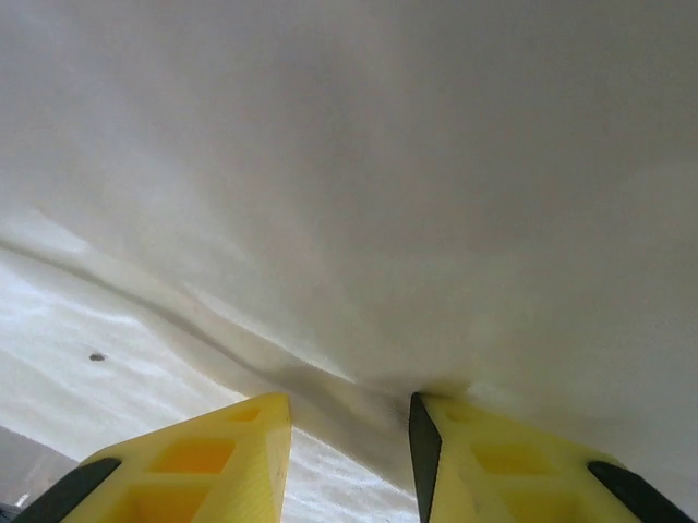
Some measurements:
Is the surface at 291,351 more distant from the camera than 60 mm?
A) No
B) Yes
B
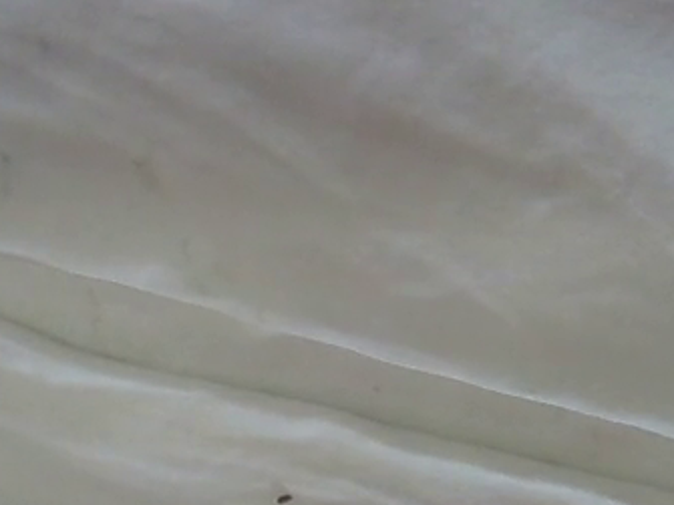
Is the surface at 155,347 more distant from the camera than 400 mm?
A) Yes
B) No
B
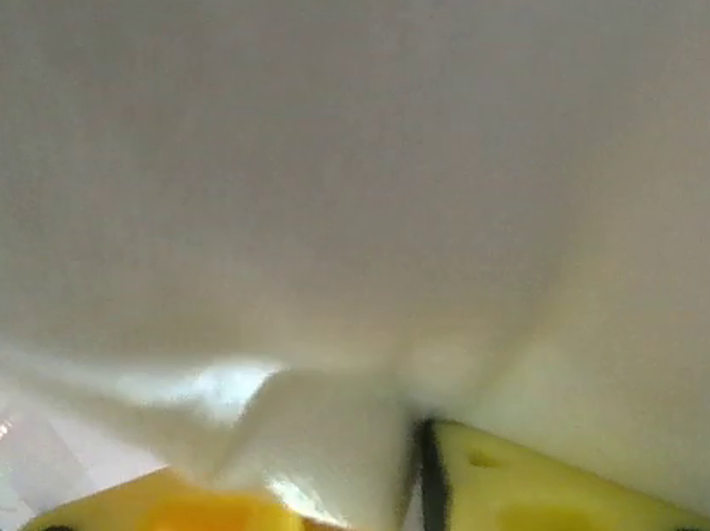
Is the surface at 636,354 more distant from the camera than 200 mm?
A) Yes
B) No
B
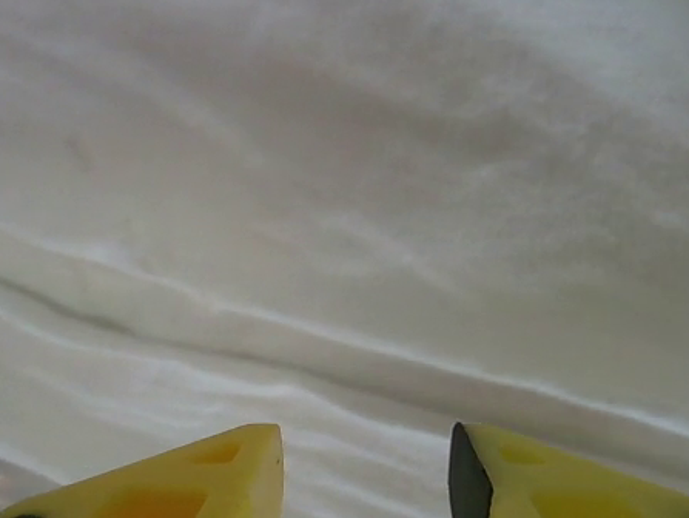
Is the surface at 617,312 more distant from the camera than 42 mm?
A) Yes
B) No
A
